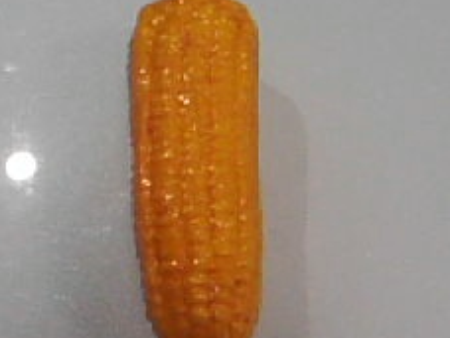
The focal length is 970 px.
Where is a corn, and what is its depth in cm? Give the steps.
Pixel: (194, 50)
Edge pixels: (135, 188), (257, 185)
Apparent span = √((257 - 135)² + (188 - 185)²) = 122 px
Physical span ≈ 3.9 cm
Depth = focal length · physical span / apparent span = 970 · 3.9 / 122 = 31.0 cm
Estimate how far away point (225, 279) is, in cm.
29.2
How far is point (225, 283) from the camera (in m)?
0.292
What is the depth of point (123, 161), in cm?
35.8
